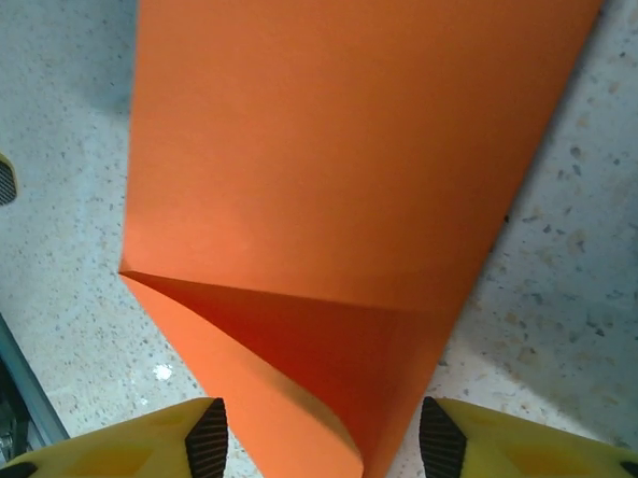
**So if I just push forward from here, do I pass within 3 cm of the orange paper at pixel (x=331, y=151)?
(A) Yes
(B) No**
(B) No

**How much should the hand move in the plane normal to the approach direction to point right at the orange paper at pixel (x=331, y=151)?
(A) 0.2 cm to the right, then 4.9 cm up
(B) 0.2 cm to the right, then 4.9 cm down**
(A) 0.2 cm to the right, then 4.9 cm up

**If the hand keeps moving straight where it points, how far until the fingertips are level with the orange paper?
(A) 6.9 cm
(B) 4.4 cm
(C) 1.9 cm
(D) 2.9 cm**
(B) 4.4 cm

